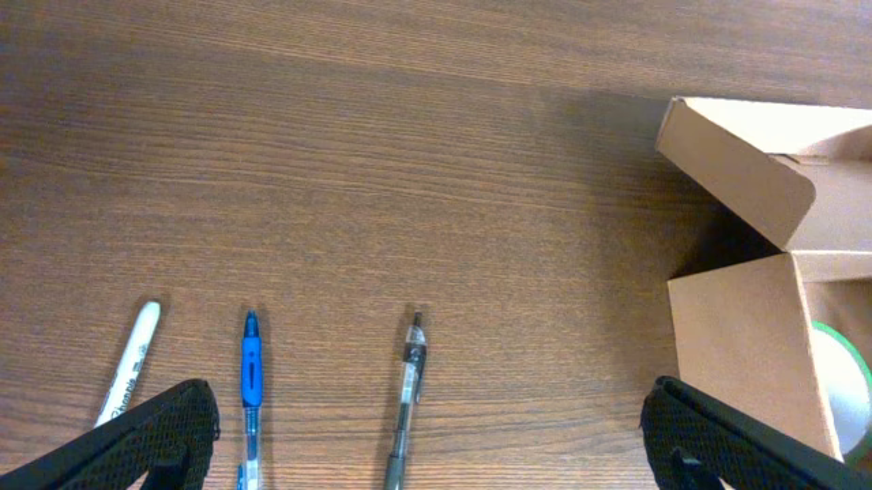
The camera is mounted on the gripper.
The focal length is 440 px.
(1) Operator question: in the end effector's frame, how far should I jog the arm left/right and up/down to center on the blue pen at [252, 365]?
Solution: 0.110m left / 0.109m down.
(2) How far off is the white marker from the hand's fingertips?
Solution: 0.242m.
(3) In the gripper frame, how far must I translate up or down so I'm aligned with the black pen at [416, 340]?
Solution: 0.109m down.
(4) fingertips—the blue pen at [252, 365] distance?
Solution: 0.206m.
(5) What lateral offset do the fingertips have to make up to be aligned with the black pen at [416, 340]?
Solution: 0.013m left.
